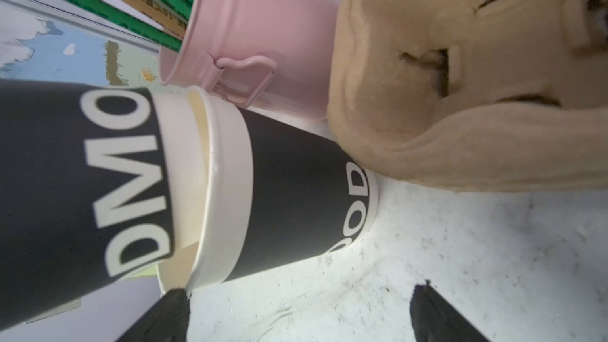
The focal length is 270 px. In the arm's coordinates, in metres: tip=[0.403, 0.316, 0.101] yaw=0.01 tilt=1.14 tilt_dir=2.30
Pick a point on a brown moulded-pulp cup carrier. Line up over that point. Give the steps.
Brown moulded-pulp cup carrier: at (476, 61)
Going straight down, the gripper lands at: (419, 278)
Offset right in the picture ≈ 0.052 m
Offset up in the picture ≈ 0.083 m
Picture right, in the arm's axes = (cos(yaw), sin(yaw)) = (cos(0.01), sin(0.01)) = (1.000, 0.010)
Picture up, in the arm's axes = (-sin(yaw), cos(yaw)) = (-0.010, 1.000)
Move = offset right * picture right + offset up * picture up = 0.052 * (1.000, 0.010) + 0.083 * (-0.010, 1.000) = (0.051, 0.084) m
Target = tip + move = (0.403, 0.316) + (0.051, 0.084) = (0.454, 0.400) m
Length of the move = sqrt(0.051^2 + 0.084^2) = 0.098 m
Lined up already (within 0.02 m)? 0.098 >= 0.02, so no
